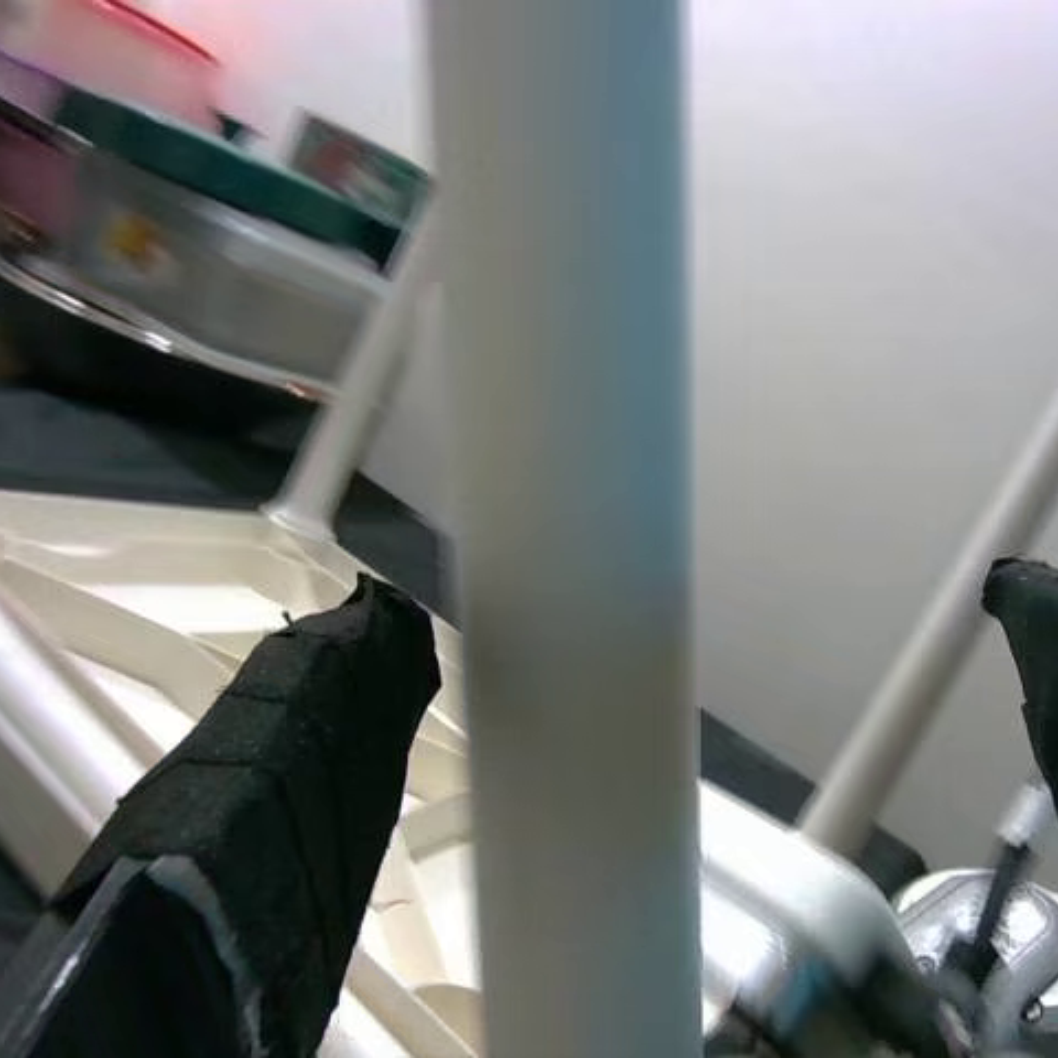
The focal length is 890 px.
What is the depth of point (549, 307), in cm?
8.6
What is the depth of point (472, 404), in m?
0.091
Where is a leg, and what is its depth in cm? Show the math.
Location: (563, 552)
Edges: (449, 530), (690, 527)
Span in pixels = √((690 − 449)² + (530 − 527)²) = 241 px
Physical span ≈ 2.6 cm
Distance from the camera = focal length × physical span ÷ span in pixels = 890 × 2.6 ÷ 241 = 9.6 cm
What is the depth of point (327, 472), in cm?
61.0
